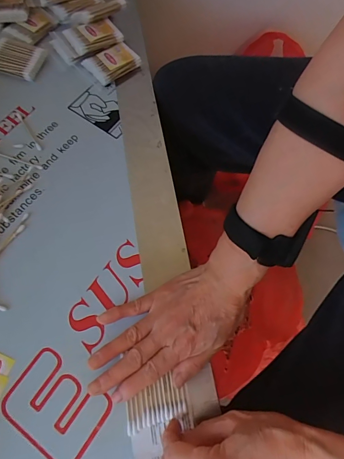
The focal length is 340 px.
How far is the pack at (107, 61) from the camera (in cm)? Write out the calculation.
Opposite edges: (92, 75), (133, 51)
Physical size ≈ 7.2 cm
Size in pixels = √((133 − 92)² + (75 − 51)²) = 48 px
Depth = focal length × physical size ÷ size in pixels = 340 × 7.2 ÷ 48 = 51.0 cm
